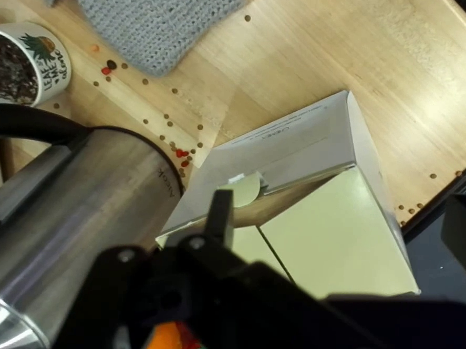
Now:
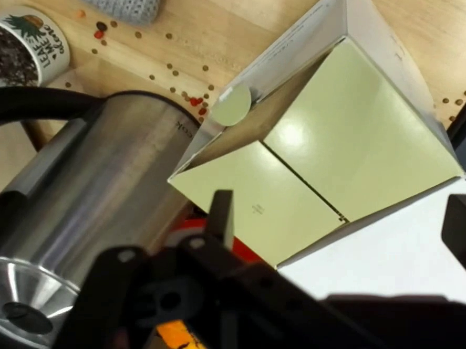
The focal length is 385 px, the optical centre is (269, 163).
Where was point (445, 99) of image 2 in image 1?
[401, 206]
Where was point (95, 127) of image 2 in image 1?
[77, 159]
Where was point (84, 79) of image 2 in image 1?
[75, 105]
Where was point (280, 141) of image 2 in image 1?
[273, 230]
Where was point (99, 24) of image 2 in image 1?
[109, 62]
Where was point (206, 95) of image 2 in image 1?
[193, 150]
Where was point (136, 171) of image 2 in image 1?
[113, 212]
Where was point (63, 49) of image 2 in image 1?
[66, 75]
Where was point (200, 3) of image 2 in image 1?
[213, 73]
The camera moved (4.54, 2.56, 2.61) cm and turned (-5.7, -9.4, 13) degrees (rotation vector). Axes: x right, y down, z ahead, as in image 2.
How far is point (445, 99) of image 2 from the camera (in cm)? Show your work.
Match in image 1: (401, 206)
Lens distortion: small
Corrected for the turn = (401, 206) rotated by (5.7, 9.4, -13) degrees = (478, 129)
Shift in x = 478 - 445 = 33 px
Pixels from centre = 478 - 269 = 209 px
Depth = (focal length * move right - pixels from centre * move ahead) / shift = (385 * 4.54 - 209 * 2.61) / 33 = (1747.9 - 545.49) / 33 = 1202.41 / 33 = 36.4 cm
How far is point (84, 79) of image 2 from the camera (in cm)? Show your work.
Match in image 1: (75, 105)
Lens distortion: small
Corrected for the turn = (75, 105) rotated by (5.7, 9.4, -13) degrees = (135, 107)
Shift in x = 135 - 84 = 51 px
Pixels from centre = 135 - 269 = -134 px
Depth = (focal length * move right - pixels from centre * move ahead) / shift = (385 * 4.54 - (-134) * 2.61) / 51 = (1747.9 - (-349.74)) / 51 = 2097.64 / 51 = 41.1 cm
